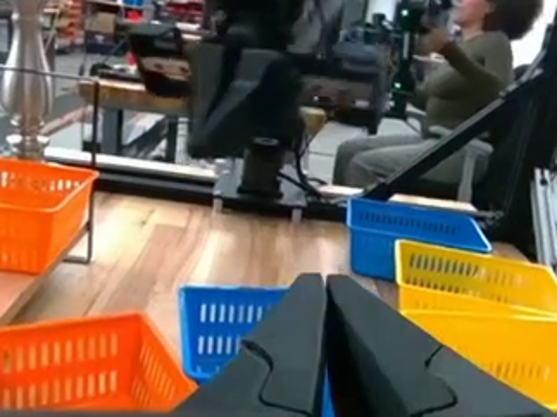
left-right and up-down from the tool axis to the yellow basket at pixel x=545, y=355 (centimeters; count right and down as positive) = (20.8, 22.2)
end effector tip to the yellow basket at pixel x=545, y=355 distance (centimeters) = 42.5
